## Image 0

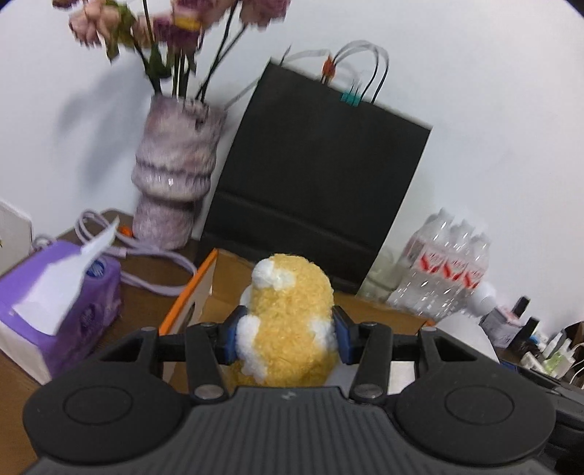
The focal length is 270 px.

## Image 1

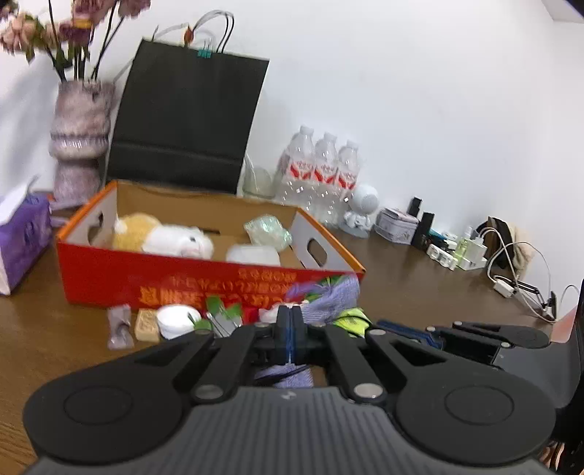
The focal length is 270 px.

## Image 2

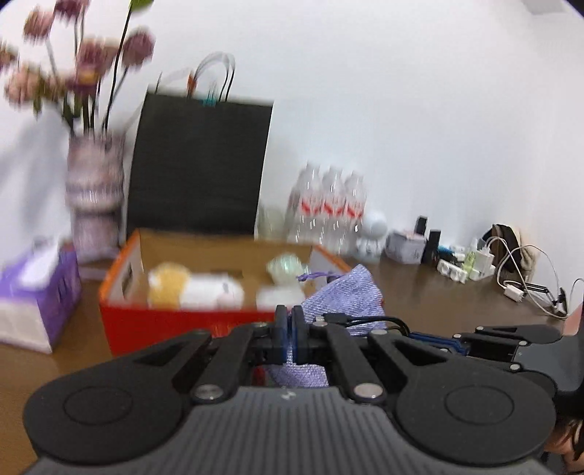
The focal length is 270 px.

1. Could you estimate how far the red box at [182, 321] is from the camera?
around 24.6 cm
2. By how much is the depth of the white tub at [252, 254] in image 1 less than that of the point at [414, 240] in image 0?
17.8 cm
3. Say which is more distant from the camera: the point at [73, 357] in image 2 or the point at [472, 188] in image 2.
the point at [472, 188] in image 2
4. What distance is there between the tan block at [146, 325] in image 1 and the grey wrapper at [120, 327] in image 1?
around 2.8 cm
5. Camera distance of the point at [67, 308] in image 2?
around 25.7 cm
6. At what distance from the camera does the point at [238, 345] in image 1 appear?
around 8.4 cm
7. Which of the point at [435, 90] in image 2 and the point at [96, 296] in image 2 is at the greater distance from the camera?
the point at [435, 90] in image 2
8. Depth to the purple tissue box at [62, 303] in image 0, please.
around 13.7 cm
